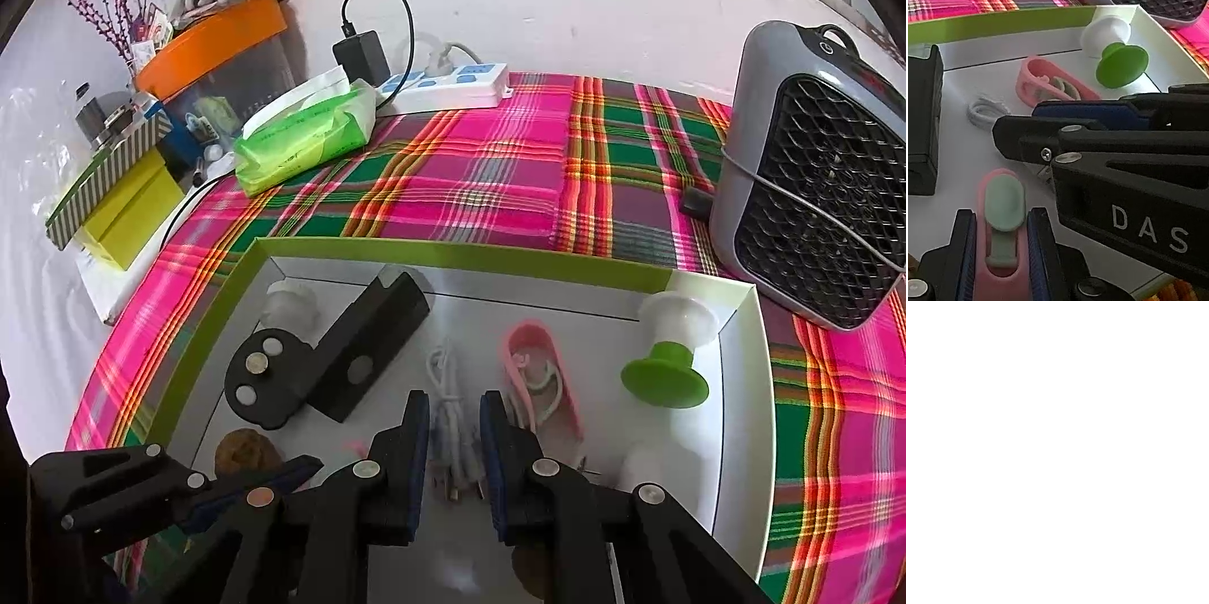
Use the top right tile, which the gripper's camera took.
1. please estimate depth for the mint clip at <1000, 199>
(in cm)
Close to 11.5 centimetres.
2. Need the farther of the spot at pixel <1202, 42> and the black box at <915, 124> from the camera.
The spot at pixel <1202, 42>.
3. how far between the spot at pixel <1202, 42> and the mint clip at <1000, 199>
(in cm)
About 26.6 centimetres apart.
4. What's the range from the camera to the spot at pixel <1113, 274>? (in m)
The camera is 0.141 metres from the spot at pixel <1113, 274>.
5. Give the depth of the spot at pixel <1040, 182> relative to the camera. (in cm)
15.8 centimetres, roughly.
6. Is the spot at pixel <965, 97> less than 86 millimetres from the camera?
No.
